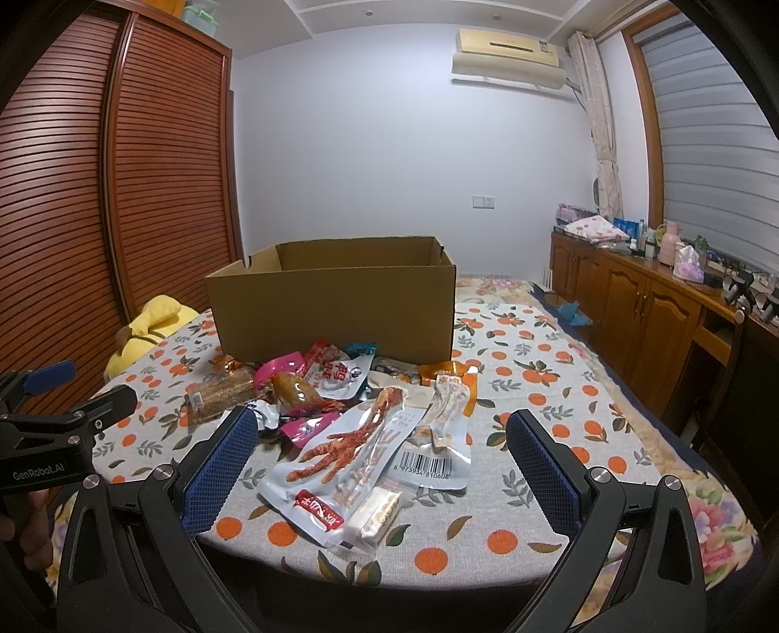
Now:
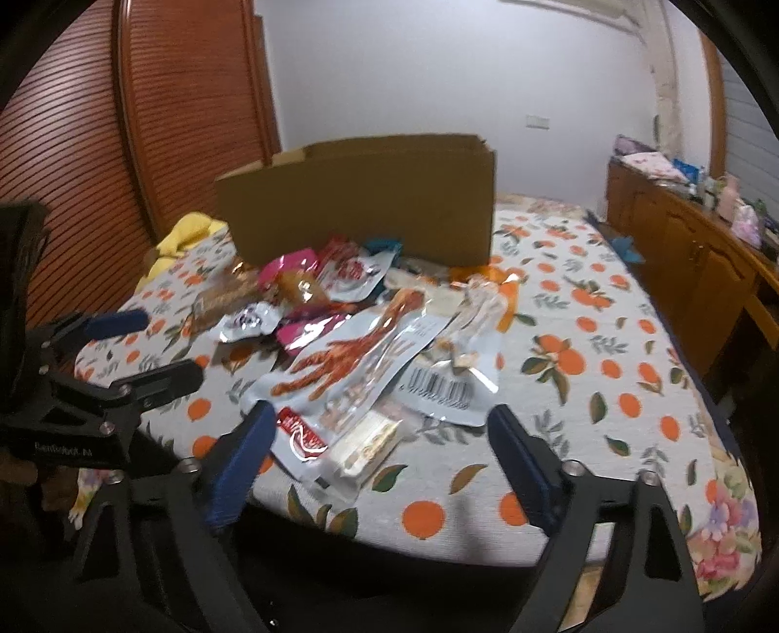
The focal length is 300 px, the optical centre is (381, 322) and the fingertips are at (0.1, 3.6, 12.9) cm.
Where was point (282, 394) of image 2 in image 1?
[297, 479]
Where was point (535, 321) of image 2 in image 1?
[493, 403]
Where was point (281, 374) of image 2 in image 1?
[292, 463]
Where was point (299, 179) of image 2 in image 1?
[282, 286]
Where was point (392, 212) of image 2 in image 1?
[368, 320]
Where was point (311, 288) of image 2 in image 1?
[304, 389]
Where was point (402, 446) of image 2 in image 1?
[403, 511]
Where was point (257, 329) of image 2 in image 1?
[261, 425]
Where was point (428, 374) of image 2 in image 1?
[415, 455]
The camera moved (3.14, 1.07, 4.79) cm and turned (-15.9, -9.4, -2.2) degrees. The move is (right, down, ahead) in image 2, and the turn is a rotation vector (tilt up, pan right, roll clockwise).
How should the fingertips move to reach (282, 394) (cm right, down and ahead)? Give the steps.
Match in image 1: (297, 479)
Lens distortion: too large to triangulate
Depth by eye ~ 17.9 cm
Right of the camera ~ -6.3 cm
Down from the camera ~ 4.5 cm
From the fingertips = (right, down, depth) - fingertips = (-6.3, 4.5, 17.9) - (0.1, 3.6, 12.9) = (-6.4, 0.9, 5.0) cm
Between the fingers? no
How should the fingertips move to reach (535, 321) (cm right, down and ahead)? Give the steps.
Match in image 1: (493, 403)
Lens distortion: too large to triangulate
Depth by eye ~ 22.6 cm
Right of the camera ~ 12.8 cm
Down from the camera ~ -0.1 cm
From the fingertips = (right, down, depth) - fingertips = (12.8, -0.1, 22.6) - (0.1, 3.6, 12.9) = (12.7, -3.7, 9.7) cm
Between the fingers? no
